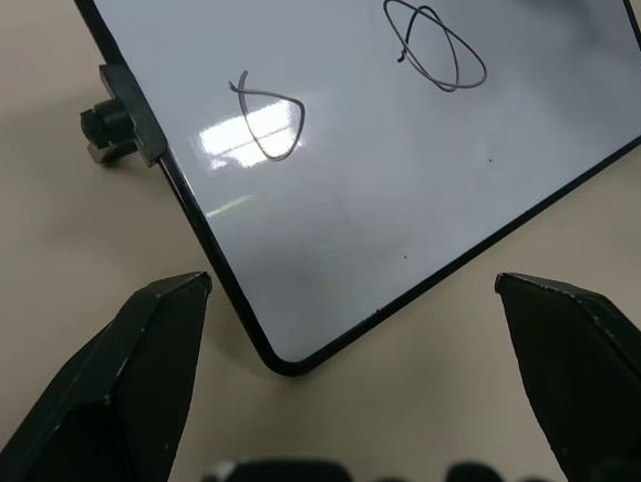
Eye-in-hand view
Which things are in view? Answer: There is a black-rimmed white board, two bent wires, a black clamp-like piece on the board's edge, and two dark gripper fingers.
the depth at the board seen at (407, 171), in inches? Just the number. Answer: 7.2
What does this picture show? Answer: A white board with a black rim lies on a beige surface with two bent pieces of thin wire on it, and dark gripper fingers show at the bottom corners.
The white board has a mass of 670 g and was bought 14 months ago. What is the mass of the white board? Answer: The white board has a mass of 670 g.
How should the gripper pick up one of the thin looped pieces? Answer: Pinch it gently without bending it.
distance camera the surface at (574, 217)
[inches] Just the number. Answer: 8.5
